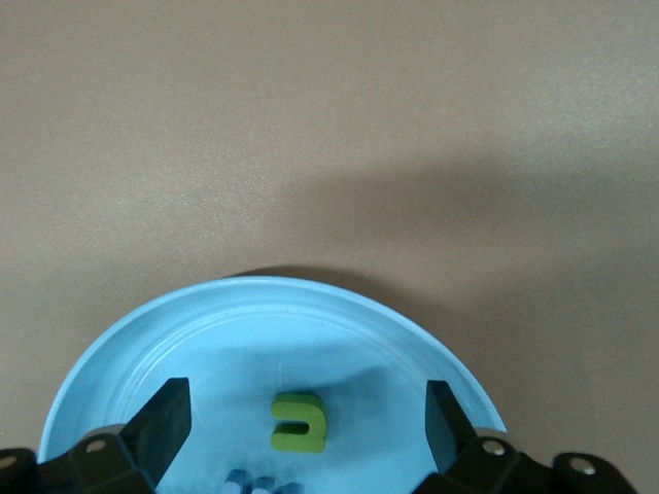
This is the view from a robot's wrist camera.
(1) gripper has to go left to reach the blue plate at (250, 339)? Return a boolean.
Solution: True
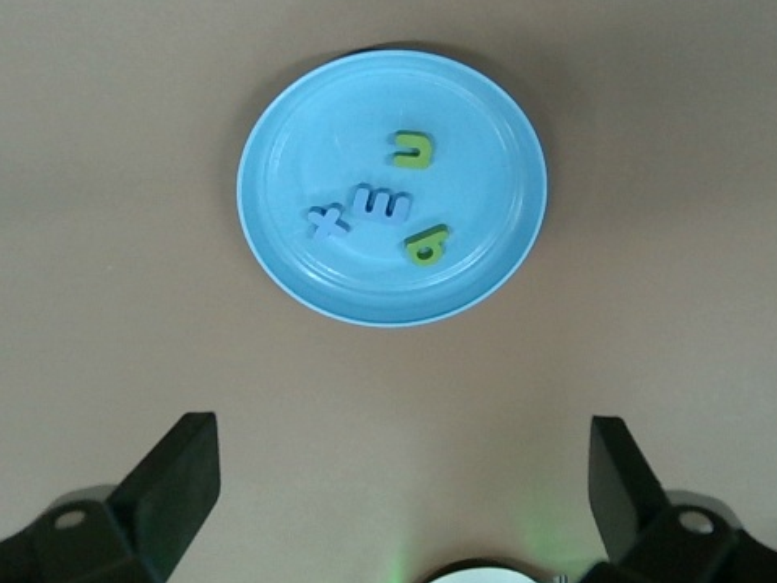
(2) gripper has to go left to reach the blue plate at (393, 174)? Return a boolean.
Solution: True
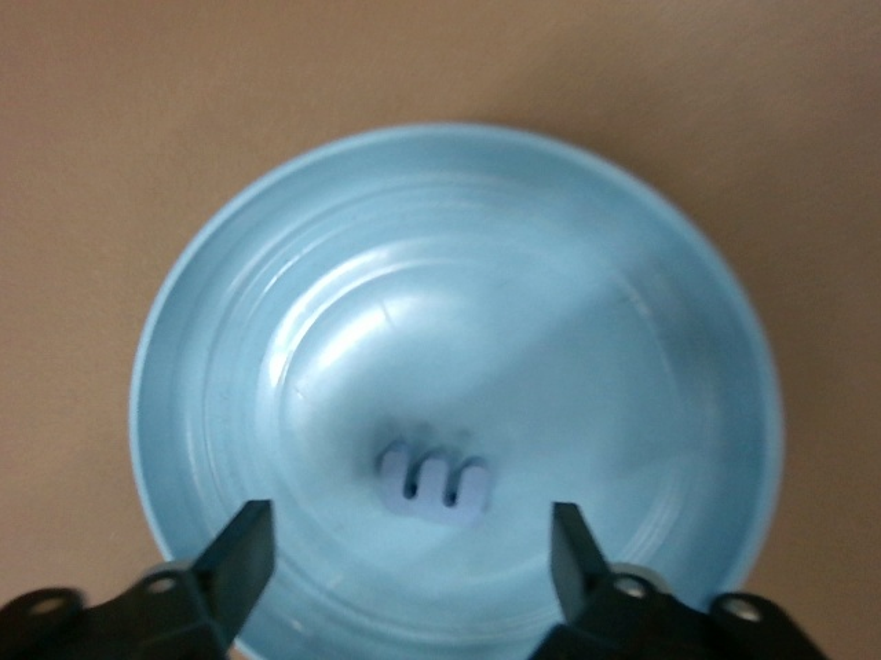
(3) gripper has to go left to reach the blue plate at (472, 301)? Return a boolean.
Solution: False
